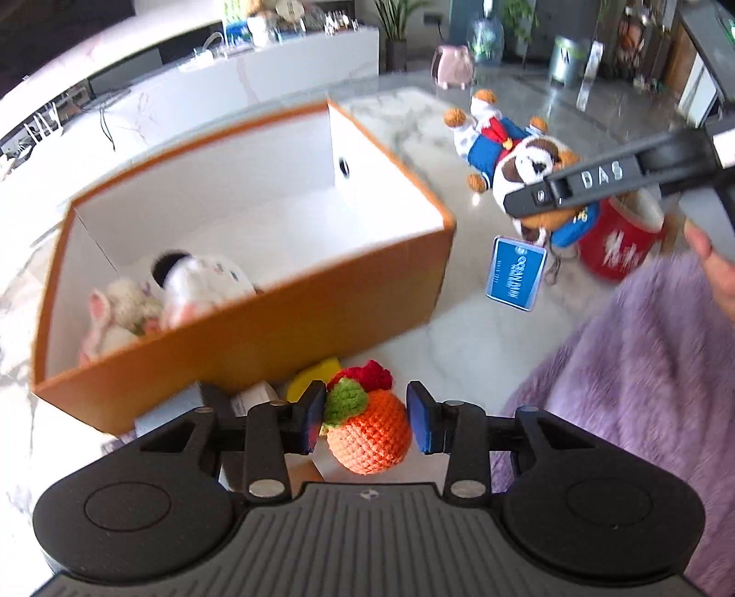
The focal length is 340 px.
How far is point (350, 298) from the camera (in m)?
0.223
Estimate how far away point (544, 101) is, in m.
1.632
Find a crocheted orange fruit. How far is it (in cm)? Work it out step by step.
Pixel: (368, 430)
Endpoints: (326, 432), (404, 407)
Size in the image = √((404 − 326)² + (432 − 407)²) = 82 px
Real size ≈ 3.4 cm
Depth = focal length × real size ÷ size in the image = 340 × 3.4 ÷ 82 = 14.1 cm
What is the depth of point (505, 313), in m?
0.307
